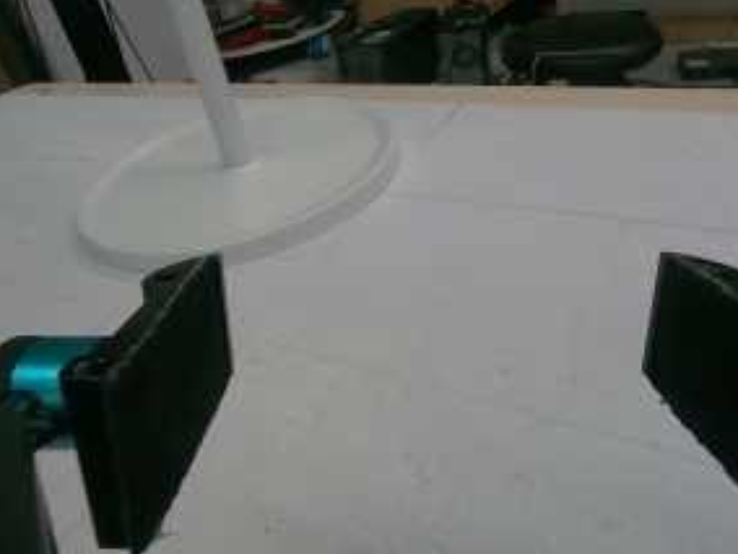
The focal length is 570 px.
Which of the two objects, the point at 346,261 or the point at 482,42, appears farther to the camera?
the point at 482,42

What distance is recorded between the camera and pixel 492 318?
8.72 inches

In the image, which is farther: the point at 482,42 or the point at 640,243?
the point at 482,42

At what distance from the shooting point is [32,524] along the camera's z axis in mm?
47

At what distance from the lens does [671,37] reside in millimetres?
2086

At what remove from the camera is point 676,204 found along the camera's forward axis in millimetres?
260

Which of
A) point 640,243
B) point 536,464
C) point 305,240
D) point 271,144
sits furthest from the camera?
point 271,144

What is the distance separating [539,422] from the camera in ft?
0.59

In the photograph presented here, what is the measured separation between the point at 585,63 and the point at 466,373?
39.71 inches

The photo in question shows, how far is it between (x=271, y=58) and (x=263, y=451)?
2683mm

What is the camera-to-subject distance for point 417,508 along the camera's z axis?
164mm

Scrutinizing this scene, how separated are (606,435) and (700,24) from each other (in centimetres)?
237.9

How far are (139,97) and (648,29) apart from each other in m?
0.97

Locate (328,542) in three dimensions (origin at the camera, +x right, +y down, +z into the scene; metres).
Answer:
(-0.011, 0.075, 0.161)

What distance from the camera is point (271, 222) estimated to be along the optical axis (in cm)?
29.1

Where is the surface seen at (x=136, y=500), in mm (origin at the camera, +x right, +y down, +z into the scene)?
(-28, 27, 70)

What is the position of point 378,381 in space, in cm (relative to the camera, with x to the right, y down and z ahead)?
(0.3, 3.8, 20.7)

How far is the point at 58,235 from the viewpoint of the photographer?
34.9 centimetres

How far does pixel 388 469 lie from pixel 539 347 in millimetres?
72

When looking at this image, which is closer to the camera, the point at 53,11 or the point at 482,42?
the point at 53,11

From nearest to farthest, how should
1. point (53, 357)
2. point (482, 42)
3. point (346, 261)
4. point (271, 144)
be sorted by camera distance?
point (53, 357) → point (346, 261) → point (271, 144) → point (482, 42)

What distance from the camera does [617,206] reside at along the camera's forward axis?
0.27 meters

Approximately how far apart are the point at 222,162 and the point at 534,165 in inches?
7.69
